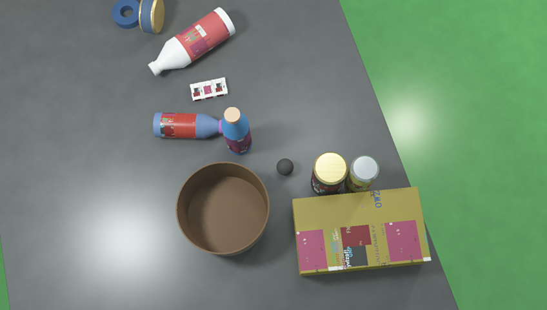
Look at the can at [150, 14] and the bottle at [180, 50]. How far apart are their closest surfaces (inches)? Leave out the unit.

1.6

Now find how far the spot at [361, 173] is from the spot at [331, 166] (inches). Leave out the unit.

2.3

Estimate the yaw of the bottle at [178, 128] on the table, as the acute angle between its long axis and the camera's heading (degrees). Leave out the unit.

83

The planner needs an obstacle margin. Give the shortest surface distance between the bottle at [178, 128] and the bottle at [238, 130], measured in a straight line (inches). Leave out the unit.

0.2

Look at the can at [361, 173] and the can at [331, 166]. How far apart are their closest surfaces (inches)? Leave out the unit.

0.2

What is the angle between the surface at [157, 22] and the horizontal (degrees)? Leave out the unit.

90

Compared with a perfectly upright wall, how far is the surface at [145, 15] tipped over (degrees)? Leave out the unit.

55

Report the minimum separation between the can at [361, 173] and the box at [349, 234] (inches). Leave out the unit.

0.2

